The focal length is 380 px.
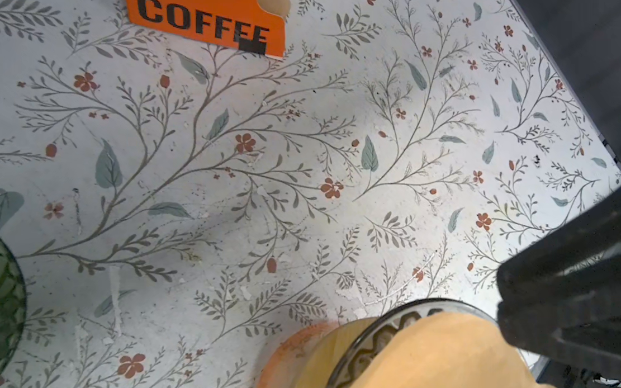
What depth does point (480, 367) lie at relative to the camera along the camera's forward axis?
0.425 feet

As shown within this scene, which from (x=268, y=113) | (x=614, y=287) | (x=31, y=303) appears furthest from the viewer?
(x=268, y=113)

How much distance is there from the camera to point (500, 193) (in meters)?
0.377

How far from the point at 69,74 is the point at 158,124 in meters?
0.059

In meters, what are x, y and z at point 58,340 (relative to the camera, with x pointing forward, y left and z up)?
(0.255, 0.143, -0.082)

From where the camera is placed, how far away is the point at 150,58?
327 mm

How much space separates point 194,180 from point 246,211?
41mm

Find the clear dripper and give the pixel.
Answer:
(358, 362)

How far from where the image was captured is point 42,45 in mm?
310

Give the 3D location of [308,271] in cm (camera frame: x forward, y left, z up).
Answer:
(30.2, -0.1, -5.8)

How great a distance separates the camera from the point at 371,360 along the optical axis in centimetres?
13.9

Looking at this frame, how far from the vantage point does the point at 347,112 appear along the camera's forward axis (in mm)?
358

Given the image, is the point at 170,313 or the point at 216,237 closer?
the point at 170,313

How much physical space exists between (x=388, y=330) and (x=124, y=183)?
0.718ft

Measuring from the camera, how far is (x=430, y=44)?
0.415 m

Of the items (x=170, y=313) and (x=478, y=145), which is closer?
(x=170, y=313)

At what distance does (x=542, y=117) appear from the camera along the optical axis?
0.433 metres

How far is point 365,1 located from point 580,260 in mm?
376

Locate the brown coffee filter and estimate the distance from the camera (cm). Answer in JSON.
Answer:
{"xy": [458, 383], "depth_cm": 12.8}
